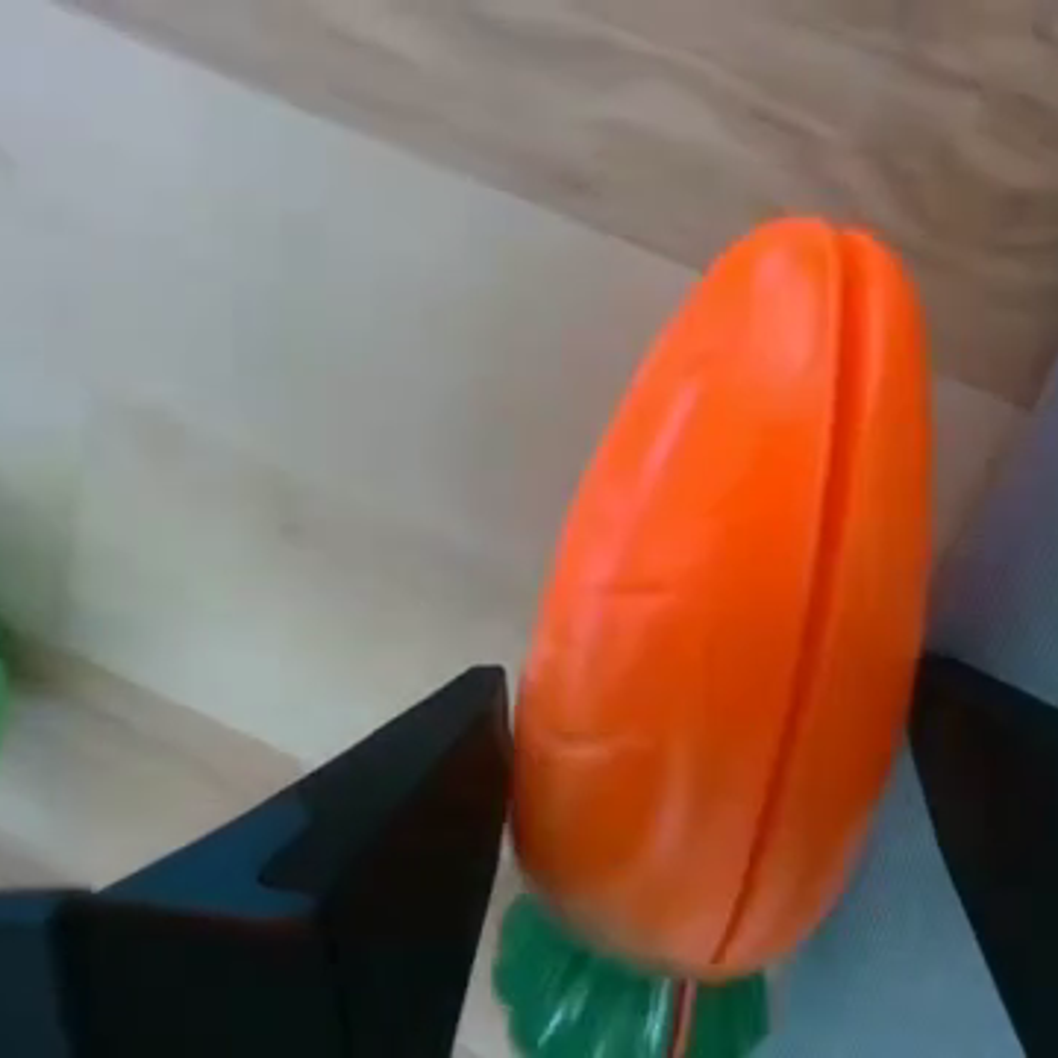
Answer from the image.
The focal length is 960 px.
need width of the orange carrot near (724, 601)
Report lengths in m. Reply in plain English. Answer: The orange carrot near (724, 601) is roughly 0.034 metres across.
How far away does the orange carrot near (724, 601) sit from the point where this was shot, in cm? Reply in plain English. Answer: Along the camera's viewing axis, the orange carrot near (724, 601) is 8.0 centimetres out.
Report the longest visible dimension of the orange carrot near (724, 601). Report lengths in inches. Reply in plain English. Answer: The real-world length of the orange carrot near (724, 601) comes to approximately 2.7 inches.
